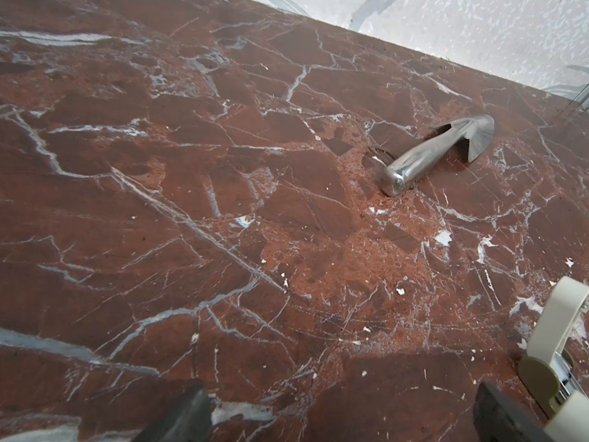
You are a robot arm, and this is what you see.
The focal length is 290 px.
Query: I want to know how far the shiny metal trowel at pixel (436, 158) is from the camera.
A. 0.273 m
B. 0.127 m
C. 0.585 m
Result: A. 0.273 m
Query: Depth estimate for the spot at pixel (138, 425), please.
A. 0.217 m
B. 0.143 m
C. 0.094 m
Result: B. 0.143 m
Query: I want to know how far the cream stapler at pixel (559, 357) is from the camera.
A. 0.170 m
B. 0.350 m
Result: A. 0.170 m
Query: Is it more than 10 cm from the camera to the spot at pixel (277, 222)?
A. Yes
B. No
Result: A. Yes
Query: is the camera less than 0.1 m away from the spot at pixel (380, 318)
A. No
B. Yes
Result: A. No
